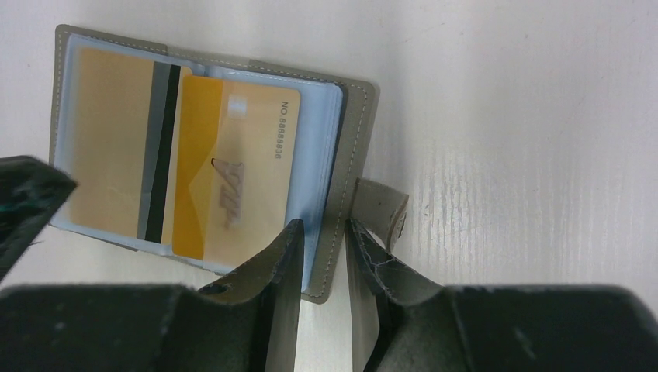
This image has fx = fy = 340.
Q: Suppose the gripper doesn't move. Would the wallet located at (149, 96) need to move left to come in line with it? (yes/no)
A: no
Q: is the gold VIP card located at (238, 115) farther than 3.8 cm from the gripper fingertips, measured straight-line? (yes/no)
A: yes
